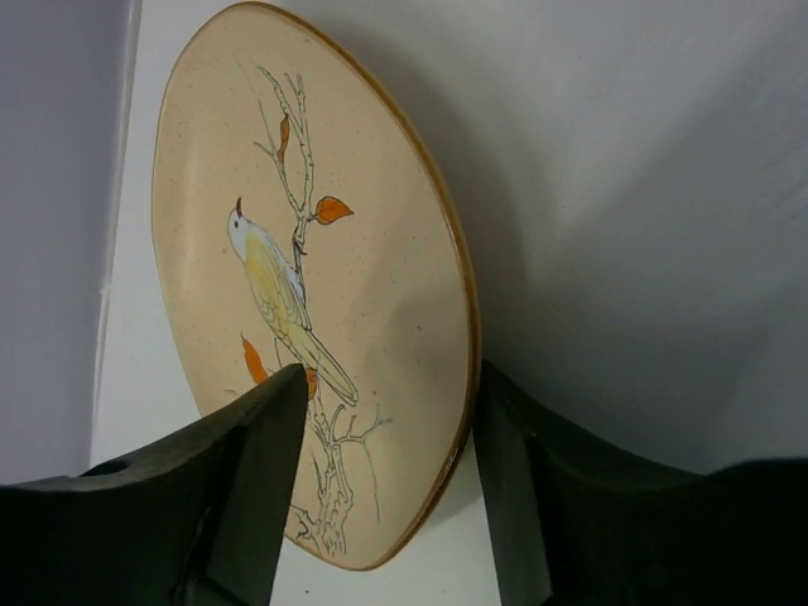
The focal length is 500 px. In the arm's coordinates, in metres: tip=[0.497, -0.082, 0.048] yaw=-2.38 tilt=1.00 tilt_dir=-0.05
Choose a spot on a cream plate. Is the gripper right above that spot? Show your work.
Cream plate: pixel (327, 251)
Spot straight below the gripper: (426, 358)
Gap right in the image ≈ -0.038 m
Gap up in the image ≈ 0.032 m
Image right, in the arm's axes = (cos(yaw), sin(yaw)) = (cos(-2.38), sin(-2.38)) = (-0.724, -0.690)
Image up, in the arm's axes = (-sin(yaw), cos(yaw)) = (0.690, -0.724)
Move = gap right × image right + gap up × image up = -0.038 × (-0.724, -0.690) + 0.032 × (0.690, -0.724) = (0.050, 0.003) m
New position = tip + move = (0.497, -0.082) + (0.050, 0.003) = (0.547, -0.079) m
Distance to move = √(0.050² + 0.003²) = 0.050 m
Lined up (within 0.02 m)? 0.050 ≥ 0.02, so no
